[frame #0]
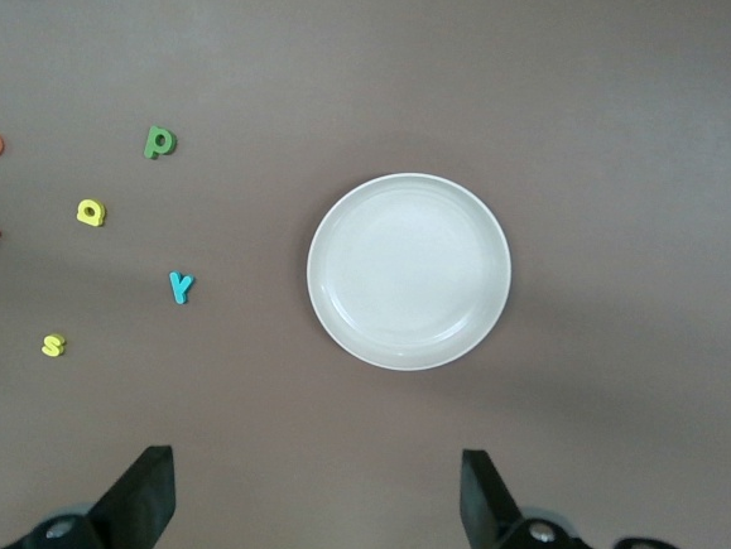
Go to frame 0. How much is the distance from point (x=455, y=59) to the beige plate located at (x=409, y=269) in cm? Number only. 20.2
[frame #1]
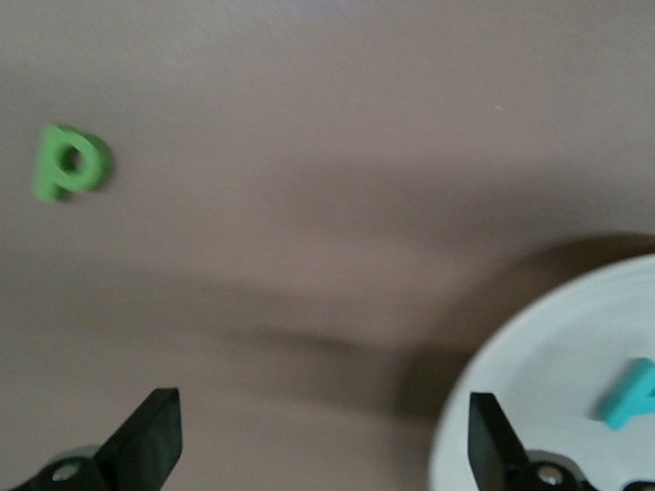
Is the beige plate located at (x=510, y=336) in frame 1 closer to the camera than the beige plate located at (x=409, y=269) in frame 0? Yes
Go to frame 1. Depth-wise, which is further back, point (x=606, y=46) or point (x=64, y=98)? point (x=64, y=98)
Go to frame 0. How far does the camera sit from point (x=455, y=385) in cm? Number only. 52.9
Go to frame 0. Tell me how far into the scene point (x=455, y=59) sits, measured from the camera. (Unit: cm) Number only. 45.6
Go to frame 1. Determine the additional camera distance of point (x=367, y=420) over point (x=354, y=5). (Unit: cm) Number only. 5.3
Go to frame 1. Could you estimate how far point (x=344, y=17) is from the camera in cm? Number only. 18.4
